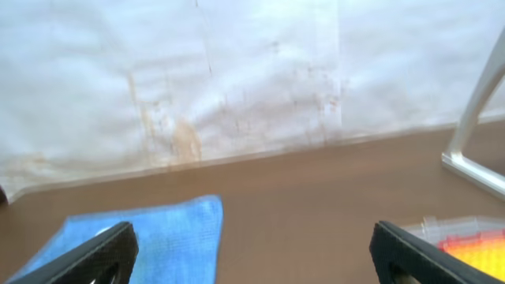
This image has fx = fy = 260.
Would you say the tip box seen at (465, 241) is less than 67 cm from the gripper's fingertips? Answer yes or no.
yes
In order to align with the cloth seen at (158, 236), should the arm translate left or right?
left
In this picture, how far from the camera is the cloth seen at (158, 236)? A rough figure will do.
40 cm
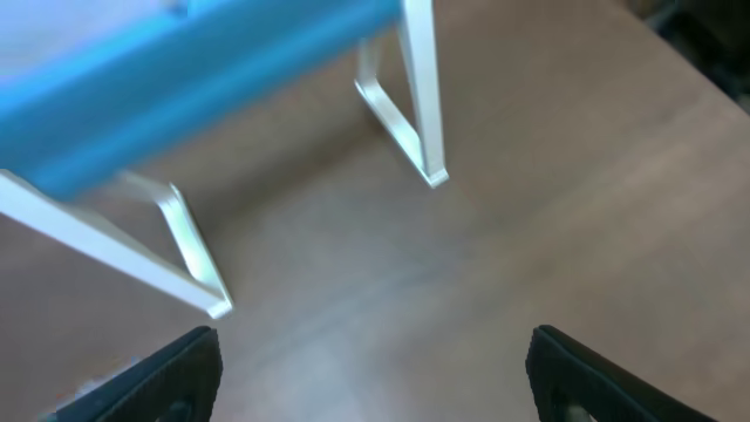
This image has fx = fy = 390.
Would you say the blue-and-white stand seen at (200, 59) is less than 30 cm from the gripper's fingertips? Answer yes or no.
yes
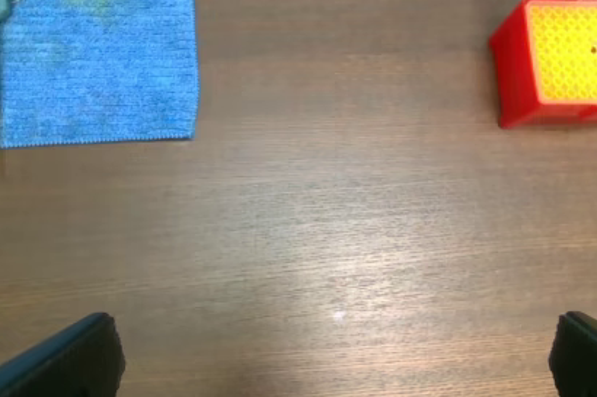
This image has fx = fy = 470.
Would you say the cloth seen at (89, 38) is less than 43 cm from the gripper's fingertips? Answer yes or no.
yes
